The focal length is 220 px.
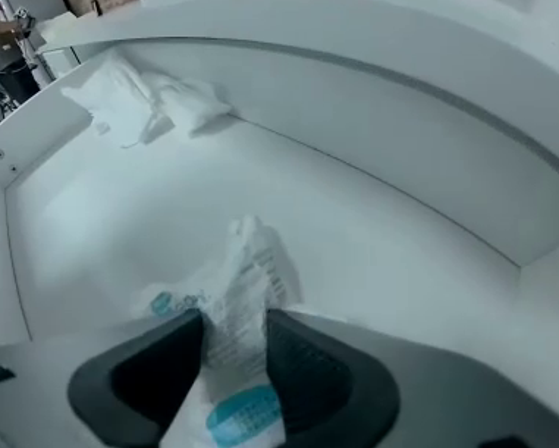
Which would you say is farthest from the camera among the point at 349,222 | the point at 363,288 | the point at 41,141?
the point at 41,141

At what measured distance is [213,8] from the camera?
78 mm

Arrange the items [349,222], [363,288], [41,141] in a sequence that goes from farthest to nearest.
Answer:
[41,141] → [349,222] → [363,288]

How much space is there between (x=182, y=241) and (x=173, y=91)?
0.177m

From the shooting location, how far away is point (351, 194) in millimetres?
176

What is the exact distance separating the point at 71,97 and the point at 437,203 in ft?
1.472

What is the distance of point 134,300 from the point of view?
0.132 metres

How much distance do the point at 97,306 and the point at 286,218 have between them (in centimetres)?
15.8

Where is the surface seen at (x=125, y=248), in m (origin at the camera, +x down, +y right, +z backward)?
(0.023, -0.121, -0.150)

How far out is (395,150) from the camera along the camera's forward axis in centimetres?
14.9

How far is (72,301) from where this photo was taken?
125 millimetres

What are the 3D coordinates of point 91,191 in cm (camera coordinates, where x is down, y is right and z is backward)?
(-3.0, -19.4, -17.8)

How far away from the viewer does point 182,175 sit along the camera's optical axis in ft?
0.611

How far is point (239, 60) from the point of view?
0.155 meters

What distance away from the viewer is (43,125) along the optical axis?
0.188 metres

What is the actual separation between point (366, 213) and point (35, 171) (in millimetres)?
417

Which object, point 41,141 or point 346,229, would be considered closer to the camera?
point 346,229

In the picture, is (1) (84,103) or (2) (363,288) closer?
(2) (363,288)

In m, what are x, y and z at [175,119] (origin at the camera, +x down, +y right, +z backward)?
(-0.116, -0.113, -0.211)

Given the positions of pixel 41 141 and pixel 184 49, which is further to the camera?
pixel 41 141

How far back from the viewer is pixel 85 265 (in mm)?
140

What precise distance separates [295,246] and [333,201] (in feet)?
0.157
